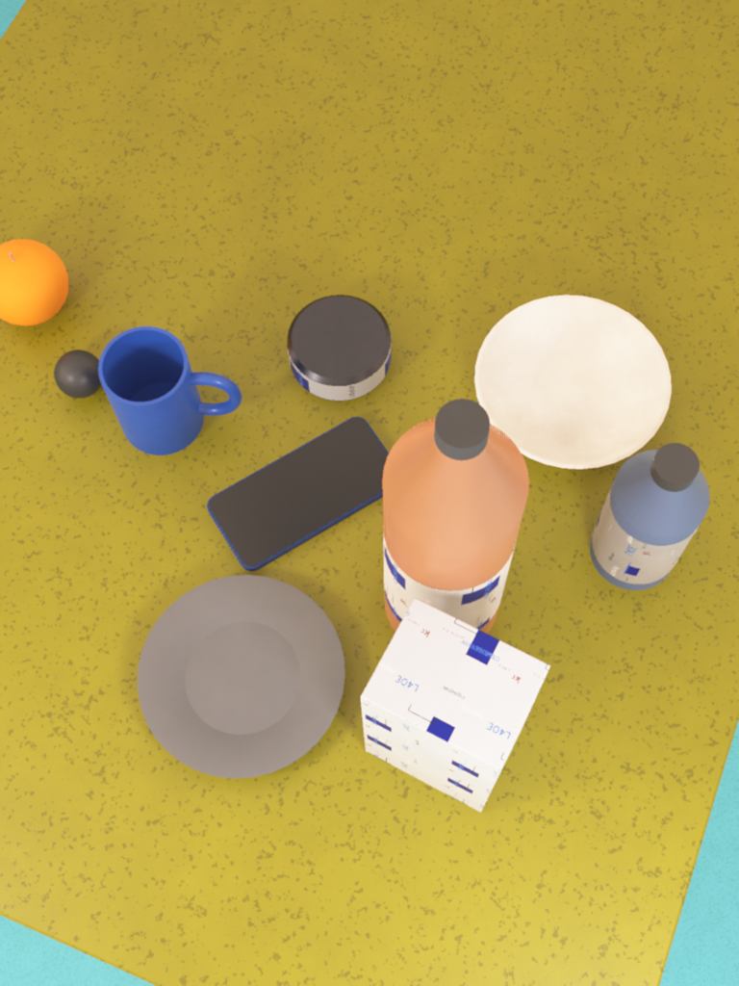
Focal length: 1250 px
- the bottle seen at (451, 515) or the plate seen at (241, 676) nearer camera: The bottle.
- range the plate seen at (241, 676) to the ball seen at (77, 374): 279 millimeters.
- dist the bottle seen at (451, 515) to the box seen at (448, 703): 124 millimeters.
